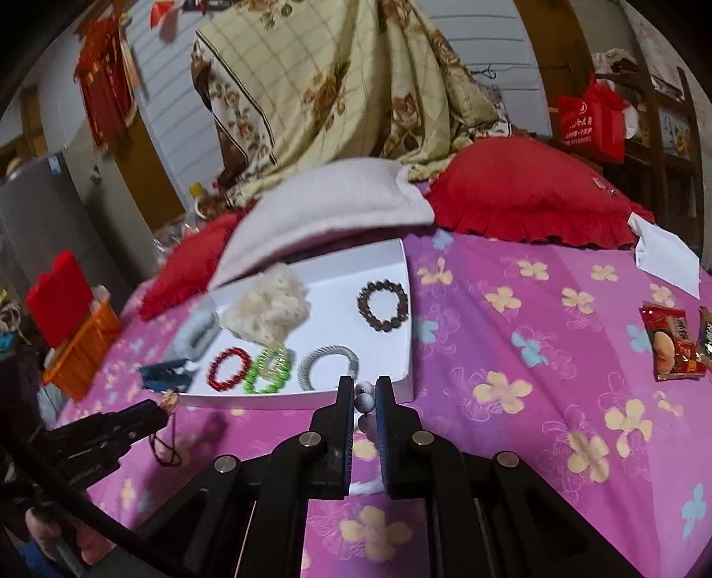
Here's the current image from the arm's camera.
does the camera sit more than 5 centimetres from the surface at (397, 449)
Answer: yes
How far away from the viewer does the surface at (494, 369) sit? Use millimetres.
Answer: 192 millimetres
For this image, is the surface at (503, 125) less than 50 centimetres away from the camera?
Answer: no
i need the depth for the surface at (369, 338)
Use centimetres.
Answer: 26.6 centimetres
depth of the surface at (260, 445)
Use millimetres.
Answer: 209 millimetres
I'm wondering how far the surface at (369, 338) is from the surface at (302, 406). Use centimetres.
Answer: 9.2 centimetres
